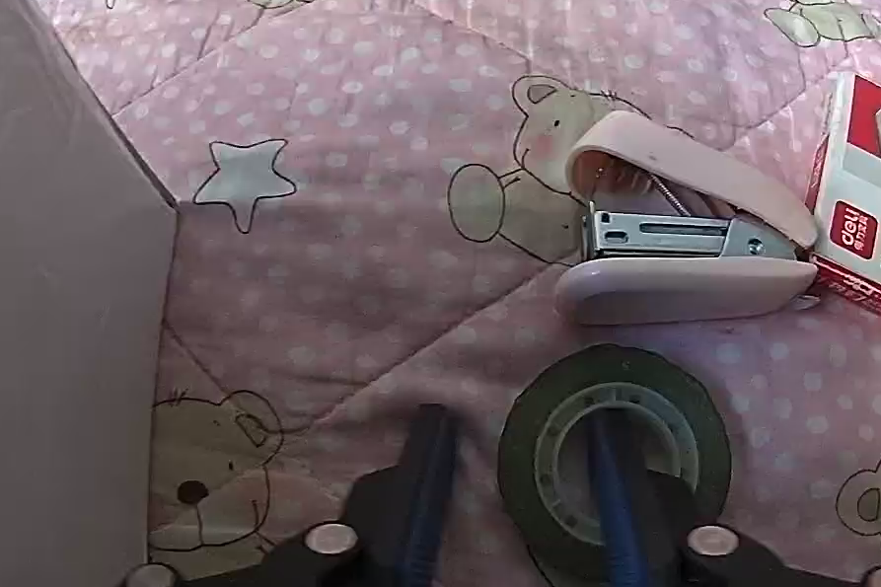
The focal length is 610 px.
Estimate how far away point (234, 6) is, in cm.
17.6
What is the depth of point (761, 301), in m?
0.130
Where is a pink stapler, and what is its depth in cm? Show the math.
Pixel: (726, 247)
Edges: (685, 134), (685, 320)
Span in the image = 320 - 134 = 186 px
Physical span ≈ 4.2 cm
Depth = focal length × physical span / span in the image = 610 × 4.2 / 186 = 13.8 cm
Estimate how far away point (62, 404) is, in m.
0.084
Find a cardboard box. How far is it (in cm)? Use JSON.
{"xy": [874, 193], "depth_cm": 13.9}
